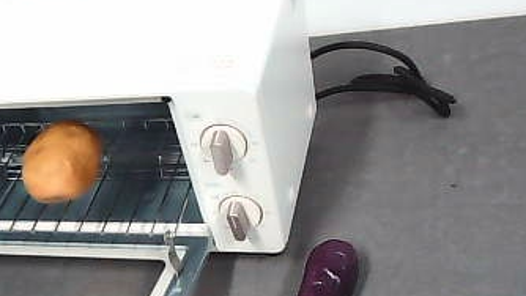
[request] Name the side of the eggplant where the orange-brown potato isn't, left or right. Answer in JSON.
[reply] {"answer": "right"}
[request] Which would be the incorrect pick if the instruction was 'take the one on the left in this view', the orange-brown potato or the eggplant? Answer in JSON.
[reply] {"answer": "the eggplant"}
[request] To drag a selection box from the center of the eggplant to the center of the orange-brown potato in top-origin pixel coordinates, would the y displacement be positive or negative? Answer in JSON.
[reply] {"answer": "negative"}
